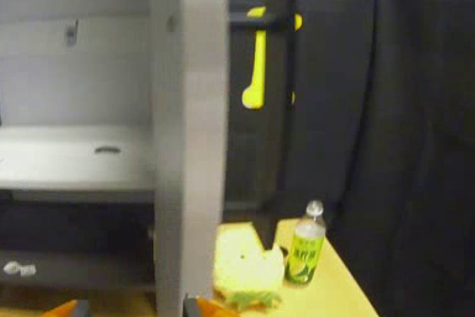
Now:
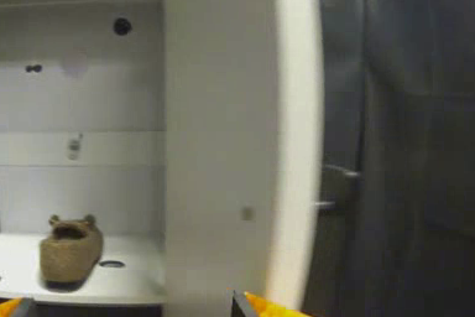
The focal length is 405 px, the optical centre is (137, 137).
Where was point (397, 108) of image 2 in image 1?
[411, 12]
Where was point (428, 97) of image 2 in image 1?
[442, 3]
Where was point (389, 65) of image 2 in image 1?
out of view
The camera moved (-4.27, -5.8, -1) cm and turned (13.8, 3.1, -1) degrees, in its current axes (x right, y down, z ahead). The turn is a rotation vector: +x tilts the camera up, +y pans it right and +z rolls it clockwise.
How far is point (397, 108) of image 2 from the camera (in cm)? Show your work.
Same point in image 1: (411, 12)
Lens distortion: too large to triangulate
Depth ≈ 100.6 cm
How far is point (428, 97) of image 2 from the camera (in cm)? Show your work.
Same point in image 1: (442, 3)
Lens distortion: too large to triangulate
Depth ≈ 90.6 cm
